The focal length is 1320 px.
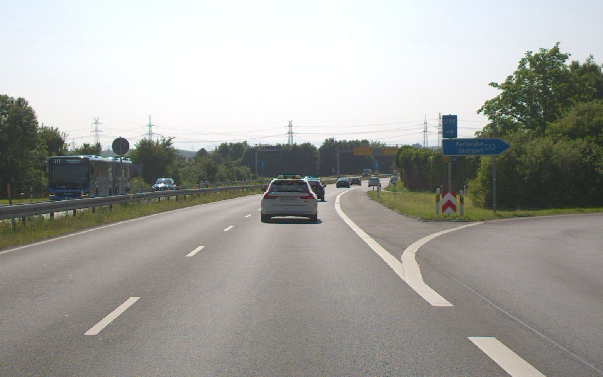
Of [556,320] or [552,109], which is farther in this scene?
[552,109]

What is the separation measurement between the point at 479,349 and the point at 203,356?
2528mm

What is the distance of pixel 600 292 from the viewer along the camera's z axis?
18.1 m

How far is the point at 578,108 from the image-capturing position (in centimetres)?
7379

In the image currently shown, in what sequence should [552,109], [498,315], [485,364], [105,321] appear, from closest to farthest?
[485,364]
[105,321]
[498,315]
[552,109]

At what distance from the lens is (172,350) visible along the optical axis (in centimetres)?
1152

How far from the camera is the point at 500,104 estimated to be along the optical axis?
250 feet

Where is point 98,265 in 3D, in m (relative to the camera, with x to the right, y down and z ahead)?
(-3.36, 1.27, 21.91)

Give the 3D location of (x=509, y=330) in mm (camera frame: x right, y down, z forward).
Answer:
(2079, 1405, 13222)

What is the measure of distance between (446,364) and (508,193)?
55.0 meters

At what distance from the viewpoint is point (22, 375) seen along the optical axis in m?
10.1

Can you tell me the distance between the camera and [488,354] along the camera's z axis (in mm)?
11410

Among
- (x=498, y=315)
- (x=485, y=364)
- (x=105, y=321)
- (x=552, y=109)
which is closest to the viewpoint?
(x=485, y=364)

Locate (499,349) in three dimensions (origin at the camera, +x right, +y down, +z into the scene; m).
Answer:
(1.75, 1.42, 11.73)

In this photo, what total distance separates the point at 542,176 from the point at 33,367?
5441 cm

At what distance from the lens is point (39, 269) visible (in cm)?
2106

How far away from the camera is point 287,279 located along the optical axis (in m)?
19.5

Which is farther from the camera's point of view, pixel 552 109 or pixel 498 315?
pixel 552 109

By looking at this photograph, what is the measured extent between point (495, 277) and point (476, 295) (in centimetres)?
329

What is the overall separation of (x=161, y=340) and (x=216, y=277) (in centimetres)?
756

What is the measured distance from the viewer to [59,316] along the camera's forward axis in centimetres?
1426

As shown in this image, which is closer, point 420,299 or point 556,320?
point 556,320

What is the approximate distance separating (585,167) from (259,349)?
5369 cm
